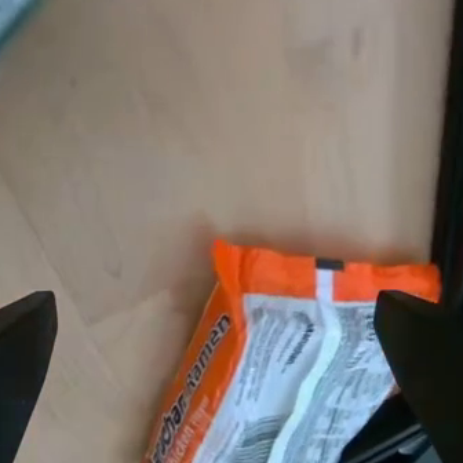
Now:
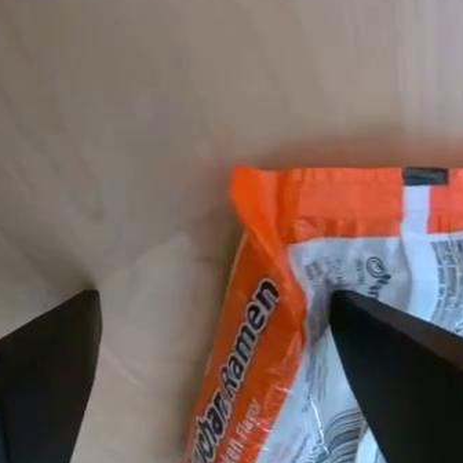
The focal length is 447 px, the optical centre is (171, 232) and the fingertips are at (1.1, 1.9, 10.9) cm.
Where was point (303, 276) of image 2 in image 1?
[250, 314]
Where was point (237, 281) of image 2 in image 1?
[207, 314]
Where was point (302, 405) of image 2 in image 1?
[236, 399]
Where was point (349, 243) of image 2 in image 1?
[282, 299]
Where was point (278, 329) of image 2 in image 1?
[228, 345]
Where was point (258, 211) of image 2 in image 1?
[227, 268]
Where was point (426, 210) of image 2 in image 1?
[331, 285]
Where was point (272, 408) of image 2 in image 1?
[216, 401]
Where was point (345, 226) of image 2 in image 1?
[280, 288]
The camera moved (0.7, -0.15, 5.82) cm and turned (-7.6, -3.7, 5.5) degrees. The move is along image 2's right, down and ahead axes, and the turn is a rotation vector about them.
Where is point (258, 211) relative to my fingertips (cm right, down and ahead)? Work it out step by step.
Same point in image 1: (227, 268)
Lens distortion: small
With the camera's turn undone = (227, 268) rotated by (7.6, 3.7, -5.5) degrees = (257, 202)
Parallax in y = 202 - 211 = -9 px, too small to triangulate
Depth by eye ≈ 9.5 cm
Right of the camera = (x - centre x) · depth / focal length = (258 - 171) · 9.5 / 447 = 1.8 cm
Down from the camera = (y - centre y) · depth / focal length = (211 - 232) · 9.5 / 447 = -0.4 cm
Offset = (right, down, depth) - fingertips = (1.8, -0.4, 9.5) - (1.1, 1.9, 10.9) = (0.7, -2.3, -1.4) cm
Is that point where the fingertips would close? no
